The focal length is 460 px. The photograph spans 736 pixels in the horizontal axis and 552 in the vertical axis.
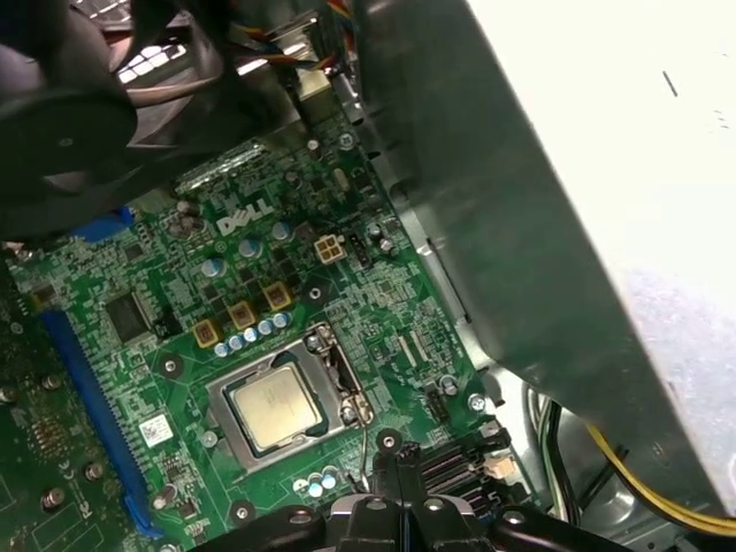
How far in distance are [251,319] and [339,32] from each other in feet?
0.39

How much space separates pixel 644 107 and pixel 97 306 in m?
0.22

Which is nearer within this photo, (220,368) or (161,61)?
(161,61)

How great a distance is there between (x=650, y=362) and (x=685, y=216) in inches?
0.85

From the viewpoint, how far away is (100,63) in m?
0.11

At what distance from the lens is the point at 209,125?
0.488 ft

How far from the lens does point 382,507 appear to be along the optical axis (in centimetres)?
10.3

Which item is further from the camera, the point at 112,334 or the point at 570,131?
the point at 112,334

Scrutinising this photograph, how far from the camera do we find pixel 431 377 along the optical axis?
0.21 m

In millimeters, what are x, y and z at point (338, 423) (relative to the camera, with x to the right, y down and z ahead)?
(-12, 64, 206)

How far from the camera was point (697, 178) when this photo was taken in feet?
0.21

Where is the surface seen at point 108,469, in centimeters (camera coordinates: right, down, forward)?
(-11.1, 8.1, 19.4)

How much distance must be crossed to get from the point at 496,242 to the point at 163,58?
12.8 centimetres

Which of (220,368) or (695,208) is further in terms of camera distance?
(220,368)

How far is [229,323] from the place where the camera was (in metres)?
0.21

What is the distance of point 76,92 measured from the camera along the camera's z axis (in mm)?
103

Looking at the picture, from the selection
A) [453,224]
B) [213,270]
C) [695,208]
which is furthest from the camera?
[213,270]

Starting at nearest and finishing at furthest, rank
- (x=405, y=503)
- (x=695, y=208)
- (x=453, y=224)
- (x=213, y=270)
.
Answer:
1. (x=695, y=208)
2. (x=405, y=503)
3. (x=453, y=224)
4. (x=213, y=270)

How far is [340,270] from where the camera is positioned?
20.9 centimetres

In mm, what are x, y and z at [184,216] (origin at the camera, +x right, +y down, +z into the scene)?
(-81, -29, 203)

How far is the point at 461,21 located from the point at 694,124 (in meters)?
0.04

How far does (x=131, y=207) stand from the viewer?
208 mm

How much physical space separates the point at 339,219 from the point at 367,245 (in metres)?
0.02
